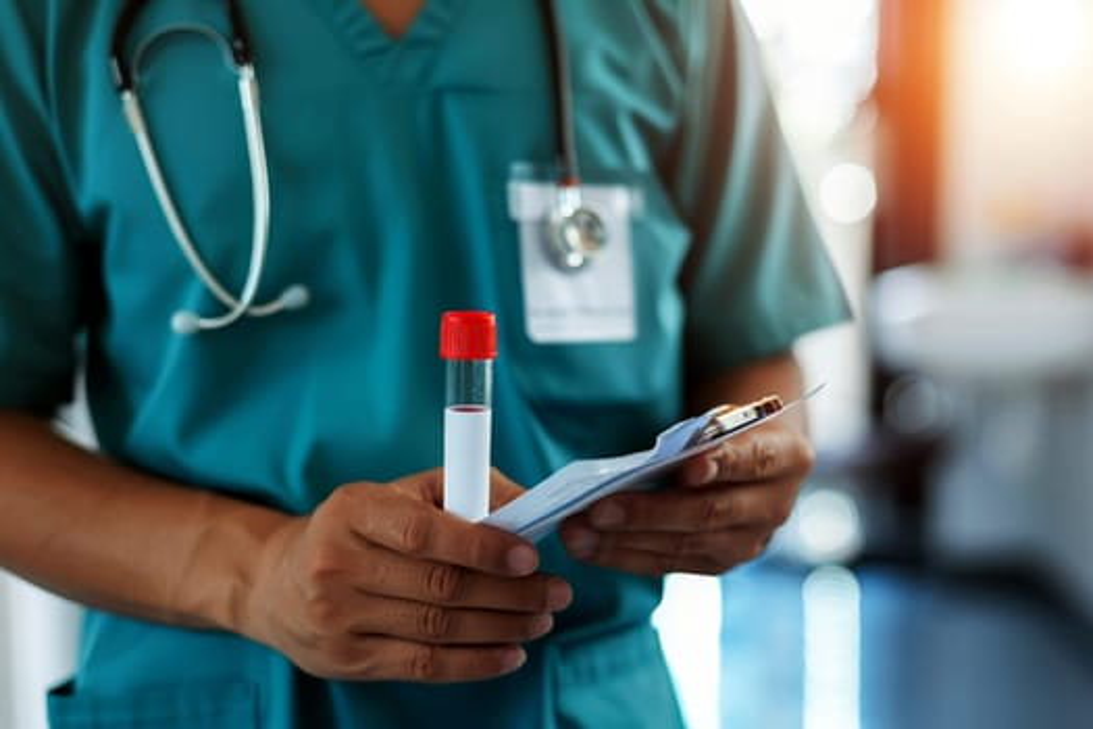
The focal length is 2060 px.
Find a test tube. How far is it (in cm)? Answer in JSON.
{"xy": [467, 409], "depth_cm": 94.8}
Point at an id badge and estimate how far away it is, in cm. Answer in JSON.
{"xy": [583, 286], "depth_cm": 113.2}
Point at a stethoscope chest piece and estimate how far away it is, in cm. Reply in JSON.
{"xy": [573, 232], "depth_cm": 112.1}
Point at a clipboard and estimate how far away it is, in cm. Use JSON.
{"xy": [627, 469], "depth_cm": 90.0}
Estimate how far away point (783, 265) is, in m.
1.250
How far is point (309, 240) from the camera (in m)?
1.080
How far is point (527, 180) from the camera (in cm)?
112.0
